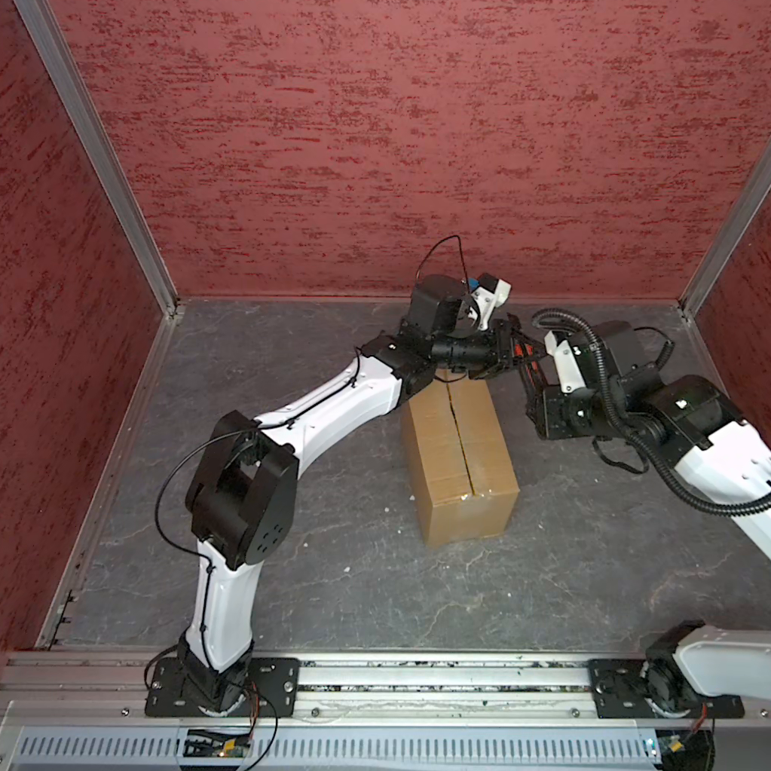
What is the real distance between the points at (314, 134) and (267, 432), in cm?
62.1
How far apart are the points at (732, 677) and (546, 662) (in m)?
0.28
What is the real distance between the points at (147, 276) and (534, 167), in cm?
83.4
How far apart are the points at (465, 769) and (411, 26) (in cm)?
103.1
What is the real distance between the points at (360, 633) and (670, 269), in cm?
96.6
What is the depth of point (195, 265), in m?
1.20
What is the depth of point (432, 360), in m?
0.70
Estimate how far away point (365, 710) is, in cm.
74.2
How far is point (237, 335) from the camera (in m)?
1.18
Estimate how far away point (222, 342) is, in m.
1.15
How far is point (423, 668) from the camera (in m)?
0.78
